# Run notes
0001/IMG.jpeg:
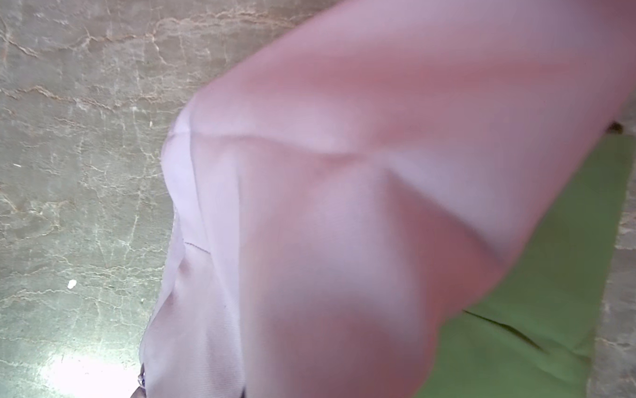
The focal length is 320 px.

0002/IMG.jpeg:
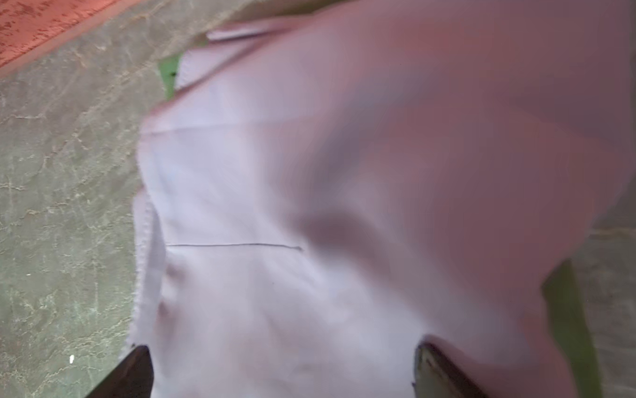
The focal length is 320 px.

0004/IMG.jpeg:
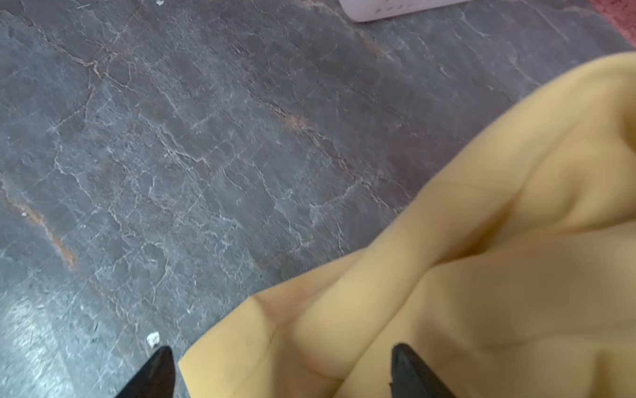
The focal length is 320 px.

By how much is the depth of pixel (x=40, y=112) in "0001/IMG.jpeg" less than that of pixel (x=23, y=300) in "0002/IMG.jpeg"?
6.4 cm.

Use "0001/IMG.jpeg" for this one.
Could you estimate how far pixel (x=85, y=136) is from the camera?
22.5 cm.

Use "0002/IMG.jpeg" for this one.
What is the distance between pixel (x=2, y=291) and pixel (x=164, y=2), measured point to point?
32.8 cm.

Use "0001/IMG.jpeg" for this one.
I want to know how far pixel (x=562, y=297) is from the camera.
19.7 cm.

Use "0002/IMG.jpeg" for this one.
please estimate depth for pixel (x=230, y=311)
14.2 cm.

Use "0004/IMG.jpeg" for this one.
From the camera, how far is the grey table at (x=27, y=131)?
18.5 cm.

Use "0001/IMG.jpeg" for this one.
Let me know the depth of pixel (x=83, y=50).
22.5 cm.

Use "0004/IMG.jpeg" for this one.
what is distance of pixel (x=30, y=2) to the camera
21.0 cm.

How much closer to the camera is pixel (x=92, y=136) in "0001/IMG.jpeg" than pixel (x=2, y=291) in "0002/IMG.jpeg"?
7.5 cm.

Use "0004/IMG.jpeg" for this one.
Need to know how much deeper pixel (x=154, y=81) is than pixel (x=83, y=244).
4.0 cm.

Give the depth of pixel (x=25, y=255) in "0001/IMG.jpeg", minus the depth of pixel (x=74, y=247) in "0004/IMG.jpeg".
4.6 cm.

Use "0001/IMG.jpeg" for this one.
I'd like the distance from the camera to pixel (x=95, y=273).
22.4 cm.

